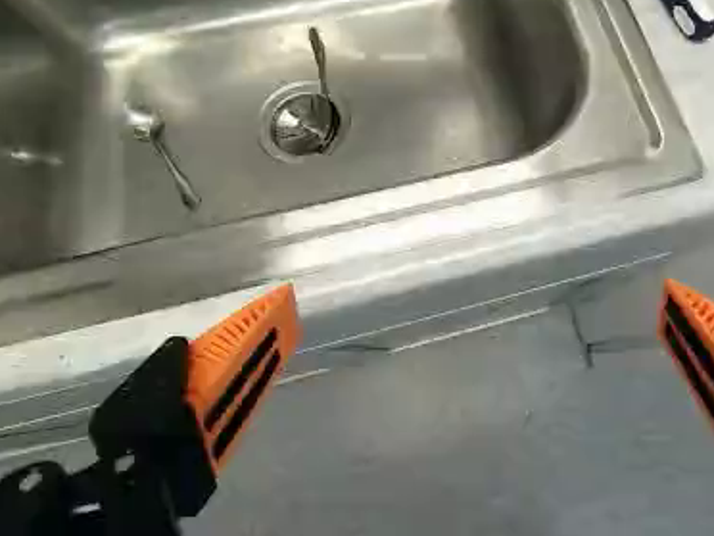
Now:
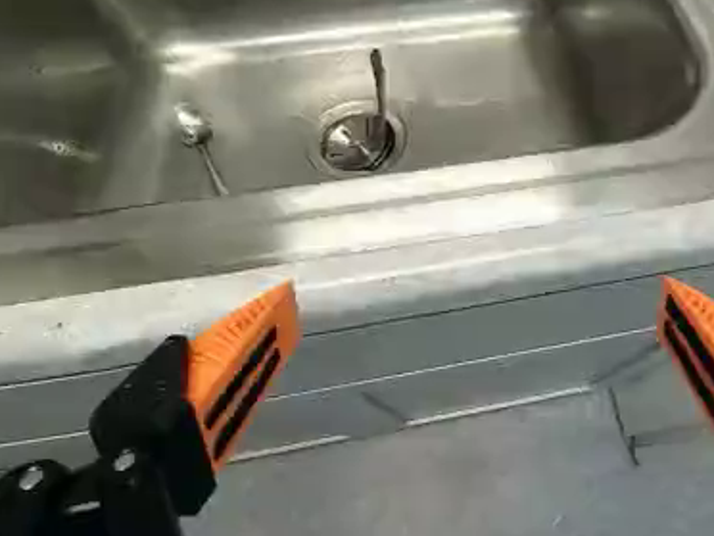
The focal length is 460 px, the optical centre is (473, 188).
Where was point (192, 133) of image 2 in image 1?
[145, 130]
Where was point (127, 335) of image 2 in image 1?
[126, 355]
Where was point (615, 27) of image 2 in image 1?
[526, 16]
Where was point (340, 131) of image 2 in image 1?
[288, 113]
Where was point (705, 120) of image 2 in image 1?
[585, 130]
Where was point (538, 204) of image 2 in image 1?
[435, 222]
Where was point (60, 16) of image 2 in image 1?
out of view
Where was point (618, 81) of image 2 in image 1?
[532, 67]
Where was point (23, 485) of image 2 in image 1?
on the gripper
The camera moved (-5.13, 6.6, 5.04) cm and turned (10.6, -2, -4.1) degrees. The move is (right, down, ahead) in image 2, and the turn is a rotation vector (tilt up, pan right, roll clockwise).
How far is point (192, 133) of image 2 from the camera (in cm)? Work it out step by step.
Match in image 1: (145, 130)
Lens distortion: small
With the camera's turn undone = (145, 130) rotated by (-10.6, 2, 4.1) degrees = (174, 194)
Disparity in y = 194 - 133 = 61 px
Pixels from centre = 194 - 188 = 6 px
Depth = (focal length * move down - pixels from centre * move ahead) / disparity = (460 * 6.6 - 6 * 5.04) / 61 = (3036 - 30.24) / 61 = 3005.76 / 61 = 49.3 cm
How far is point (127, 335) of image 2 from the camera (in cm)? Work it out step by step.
Match in image 1: (126, 355)
Lens distortion: small
With the camera's turn undone = (126, 355) rotated by (-10.6, 2, 4.1) degrees = (108, 426)
Disparity in y = 426 - 335 = 91 px
Pixels from centre = 426 - 188 = 238 px
Depth = (focal length * move down - pixels from centre * move ahead) / disparity = (460 * 6.6 - 238 * 5.04) / 91 = (3036 - 1199.52) / 91 = 1836.48 / 91 = 20.2 cm
